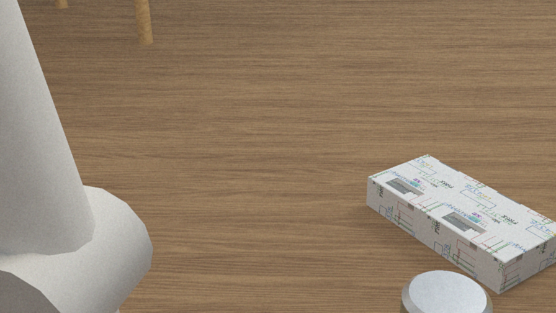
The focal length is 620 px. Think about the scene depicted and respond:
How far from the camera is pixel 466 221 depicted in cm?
60.6

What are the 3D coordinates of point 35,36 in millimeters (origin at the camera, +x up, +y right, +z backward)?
(248, -501, -1287)

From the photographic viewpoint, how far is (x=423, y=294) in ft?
1.219

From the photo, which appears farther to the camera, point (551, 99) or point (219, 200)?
point (551, 99)

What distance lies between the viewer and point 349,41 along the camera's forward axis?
1.217 meters

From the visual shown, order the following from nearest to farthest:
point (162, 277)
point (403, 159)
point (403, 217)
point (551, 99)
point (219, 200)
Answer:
point (162, 277) < point (403, 217) < point (219, 200) < point (403, 159) < point (551, 99)

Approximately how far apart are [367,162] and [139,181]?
0.285 metres

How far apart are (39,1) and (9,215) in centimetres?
141.8

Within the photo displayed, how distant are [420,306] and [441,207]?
0.924 feet

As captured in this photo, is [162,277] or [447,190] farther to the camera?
[447,190]

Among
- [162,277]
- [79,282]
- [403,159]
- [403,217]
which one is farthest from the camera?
[403,159]

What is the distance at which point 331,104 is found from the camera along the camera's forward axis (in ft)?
3.130

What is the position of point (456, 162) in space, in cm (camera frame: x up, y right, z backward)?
(-0.7, 22.5, -78.6)

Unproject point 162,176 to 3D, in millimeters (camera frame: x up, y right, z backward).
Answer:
(-25, -143, -768)

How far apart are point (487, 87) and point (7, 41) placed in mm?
874

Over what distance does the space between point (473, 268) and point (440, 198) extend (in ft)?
0.283

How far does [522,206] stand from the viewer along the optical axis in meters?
0.627

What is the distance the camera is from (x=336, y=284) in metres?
0.585

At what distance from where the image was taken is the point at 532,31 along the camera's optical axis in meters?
1.254

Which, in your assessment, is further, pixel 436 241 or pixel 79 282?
pixel 436 241

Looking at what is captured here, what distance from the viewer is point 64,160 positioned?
0.918 ft

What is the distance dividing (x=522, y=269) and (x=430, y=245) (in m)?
0.090

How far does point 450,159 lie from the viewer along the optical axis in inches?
31.23
